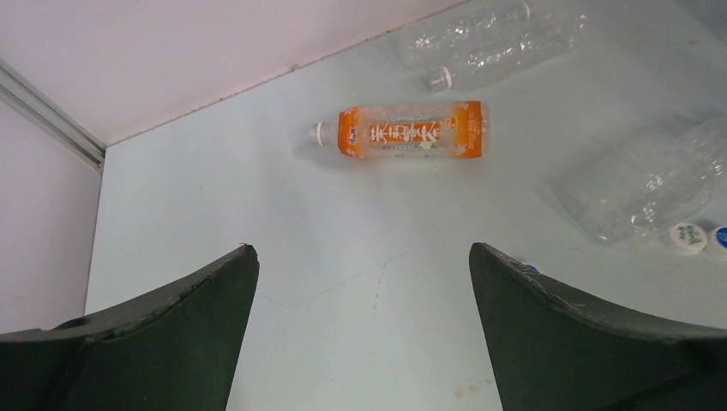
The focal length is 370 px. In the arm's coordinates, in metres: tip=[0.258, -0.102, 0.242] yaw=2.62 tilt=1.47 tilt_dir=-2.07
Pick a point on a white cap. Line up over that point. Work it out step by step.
White cap: at (685, 239)
Spot straight below the gripper: (417, 361)
Offset right in the picture ≈ 0.255 m
Offset up in the picture ≈ 0.091 m
Picture right, in the arm's axes = (cos(yaw), sin(yaw)) = (cos(2.62), sin(2.62)) = (-0.867, 0.498)
Picture up, in the arm's axes = (-sin(yaw), cos(yaw)) = (-0.498, -0.867)
Move = offset right × picture right + offset up × picture up = 0.255 × (-0.867, 0.498) + 0.091 × (-0.498, -0.867) = (-0.266, 0.048) m
Goal = tip + move = (0.258, -0.102) + (-0.266, 0.048) = (-0.008, -0.054) m
Length of the move = √((-0.266)² + 0.048²) = 0.270 m
Lined up before the move (within 0.02 m)? 0.270 ≥ 0.02, so no
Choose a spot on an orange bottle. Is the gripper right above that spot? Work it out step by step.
Orange bottle: at (435, 128)
Spot straight below the gripper: (417, 361)
Offset right in the picture ≈ 0.044 m
Offset up in the picture ≈ 0.234 m
Picture right, in the arm's axes = (cos(yaw), sin(yaw)) = (cos(2.62), sin(2.62)) = (-0.867, 0.498)
Picture up, in the arm's axes = (-sin(yaw), cos(yaw)) = (-0.498, -0.867)
Move = offset right × picture right + offset up × picture up = 0.044 × (-0.867, 0.498) + 0.234 × (-0.498, -0.867) = (-0.155, -0.181) m
Goal = tip + move = (0.258, -0.102) + (-0.155, -0.181) = (0.103, -0.283) m
Length of the move = √((-0.155)² + (-0.181)²) = 0.238 m
Lined up (within 0.02 m)? 0.238 ≥ 0.02, so no
